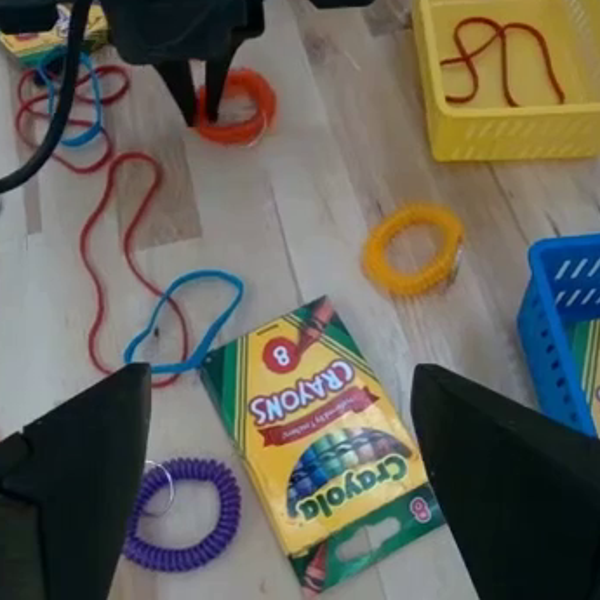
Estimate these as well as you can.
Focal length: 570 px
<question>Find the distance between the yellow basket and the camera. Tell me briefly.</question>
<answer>Along the camera's viewing axis, the yellow basket is 0.319 meters out.</answer>
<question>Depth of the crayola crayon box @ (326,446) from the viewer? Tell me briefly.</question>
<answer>The range from the camera to the crayola crayon box @ (326,446) is 0.251 meters.</answer>
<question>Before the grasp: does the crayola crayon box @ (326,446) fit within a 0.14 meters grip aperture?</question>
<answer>Yep</answer>
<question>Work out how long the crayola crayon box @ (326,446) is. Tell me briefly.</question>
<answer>At its longest, the crayola crayon box @ (326,446) measures roughly 0.115 meters.</answer>
